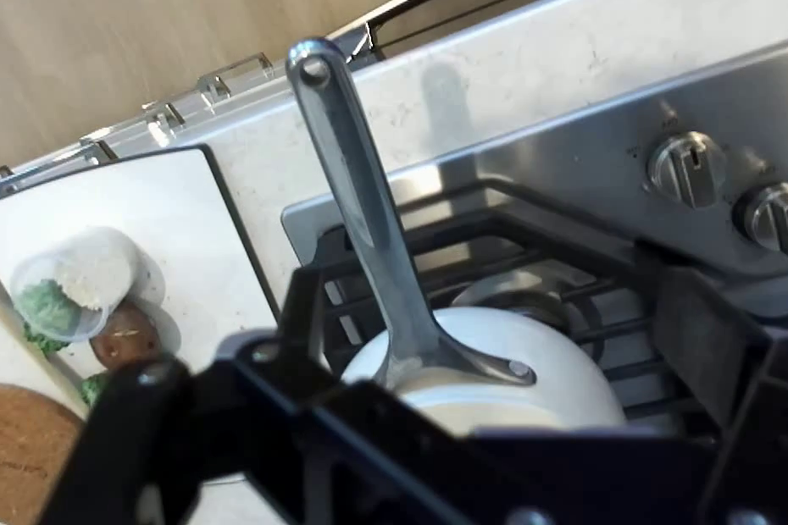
Measured across, the control knob @ (687, 168) comes to 1.9 inches.
The distance from the GE-badged gas cooktop @ (574, 156) to the control knob @ (687, 168) is 2.6 inches.
Of the two, the cork trivet @ (2, 428) and the control knob @ (687, 168), the one nearest the camera is the control knob.
